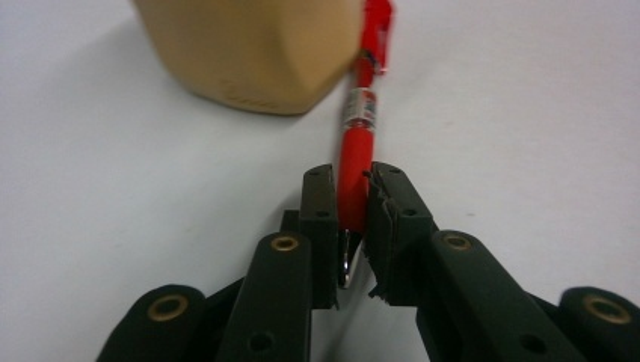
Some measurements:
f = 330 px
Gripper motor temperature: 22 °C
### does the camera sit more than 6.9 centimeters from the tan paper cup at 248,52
yes

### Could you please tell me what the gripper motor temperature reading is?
The gripper motor temperature reads 22 °C.

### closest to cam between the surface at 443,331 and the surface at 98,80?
the surface at 443,331

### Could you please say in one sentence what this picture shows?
A dark robotic gripper has its two jaws around a red pen, with a tan container-like object nearby on a white surface.

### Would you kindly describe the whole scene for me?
Two dark gripper fingers with brass-coloured fittings reach in from the bottom of the view and close around a red pen. Beyond them, a smooth tan object is partly visible at the top, next to the far end of the pen. Everything rests on a plain white surface.

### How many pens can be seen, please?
One pen

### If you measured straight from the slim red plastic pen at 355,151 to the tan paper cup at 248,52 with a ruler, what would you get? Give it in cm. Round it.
5 centimeters

